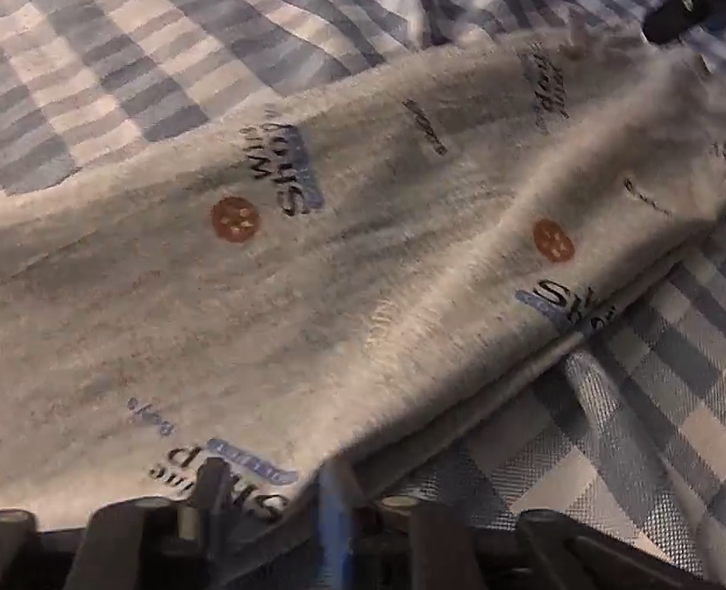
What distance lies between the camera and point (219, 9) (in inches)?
12.33

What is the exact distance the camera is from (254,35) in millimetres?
301

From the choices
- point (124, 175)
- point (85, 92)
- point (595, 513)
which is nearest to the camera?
point (595, 513)

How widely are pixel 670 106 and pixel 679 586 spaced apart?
0.910ft

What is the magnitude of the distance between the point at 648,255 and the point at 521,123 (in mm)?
75

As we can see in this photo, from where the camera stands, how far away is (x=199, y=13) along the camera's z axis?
1.018ft

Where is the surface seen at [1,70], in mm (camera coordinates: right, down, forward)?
(-181, -118, 281)

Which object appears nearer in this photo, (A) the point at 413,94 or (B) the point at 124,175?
(B) the point at 124,175

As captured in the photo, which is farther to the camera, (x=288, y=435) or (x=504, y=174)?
(x=504, y=174)

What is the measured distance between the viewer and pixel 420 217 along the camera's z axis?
0.228 metres

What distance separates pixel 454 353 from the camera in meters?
0.191

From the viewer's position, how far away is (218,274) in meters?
0.210

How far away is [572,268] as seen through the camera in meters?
0.216

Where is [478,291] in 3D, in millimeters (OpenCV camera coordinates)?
(37, -1, 207)

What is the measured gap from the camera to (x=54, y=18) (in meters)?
0.306

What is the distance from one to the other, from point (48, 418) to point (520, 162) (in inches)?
7.61

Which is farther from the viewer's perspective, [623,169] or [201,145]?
[623,169]

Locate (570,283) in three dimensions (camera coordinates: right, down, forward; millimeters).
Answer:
(70, -4, 212)

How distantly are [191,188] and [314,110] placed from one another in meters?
0.056

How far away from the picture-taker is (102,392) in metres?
0.191

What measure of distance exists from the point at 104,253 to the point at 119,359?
37 millimetres

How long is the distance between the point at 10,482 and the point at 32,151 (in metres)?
0.150

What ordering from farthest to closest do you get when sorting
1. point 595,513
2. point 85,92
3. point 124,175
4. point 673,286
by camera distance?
point 85,92 > point 673,286 > point 124,175 > point 595,513
